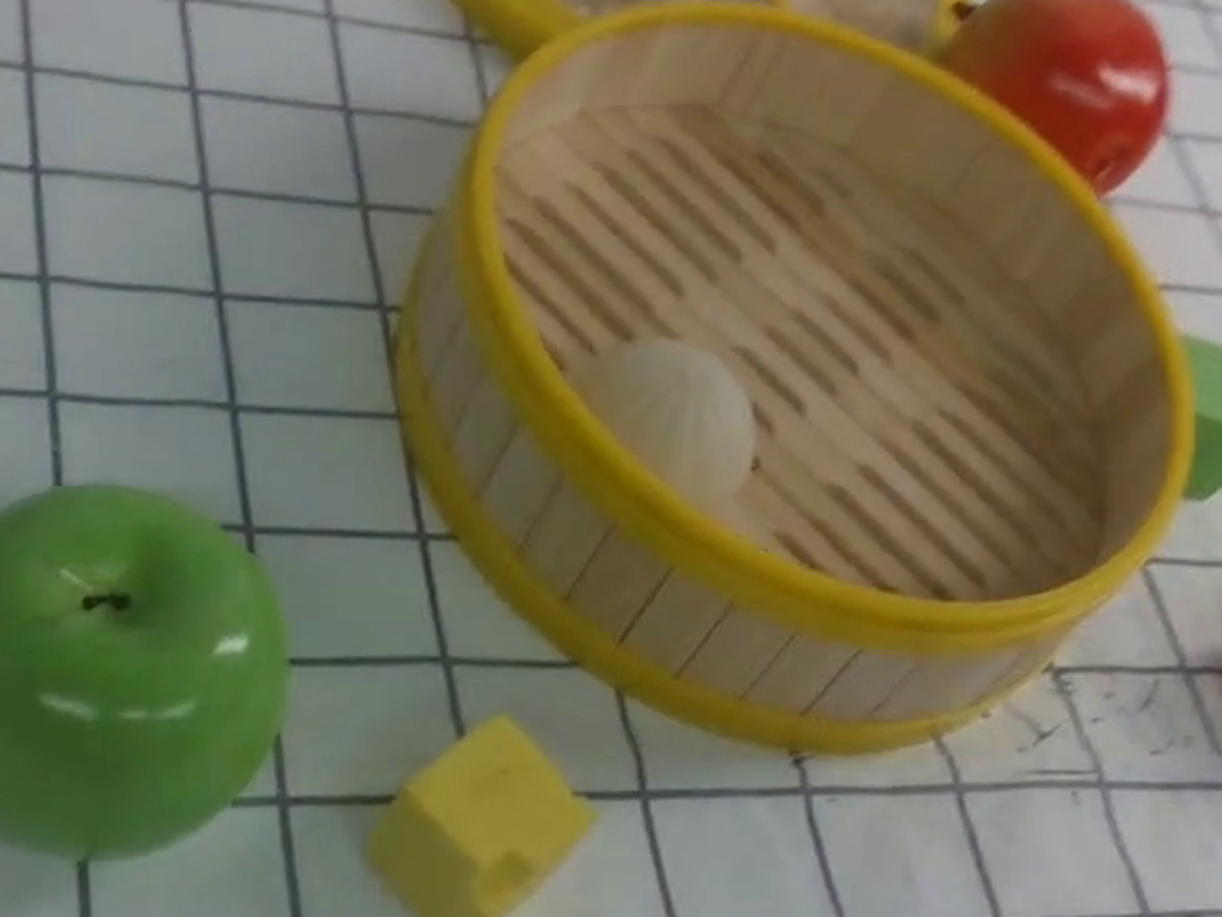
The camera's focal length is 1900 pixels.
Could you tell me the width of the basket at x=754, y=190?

Close to 20.4 cm.

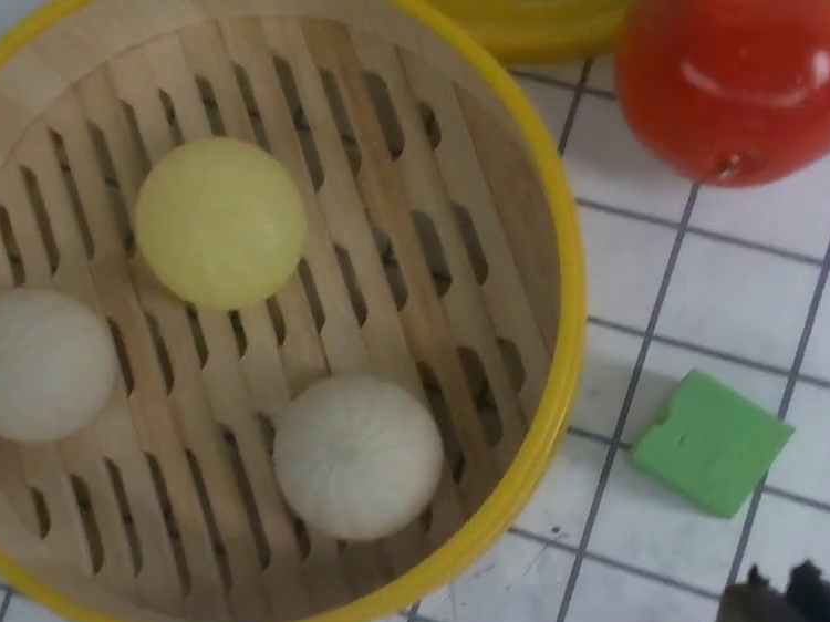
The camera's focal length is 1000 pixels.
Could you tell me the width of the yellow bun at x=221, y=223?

Close to 5.4 cm.

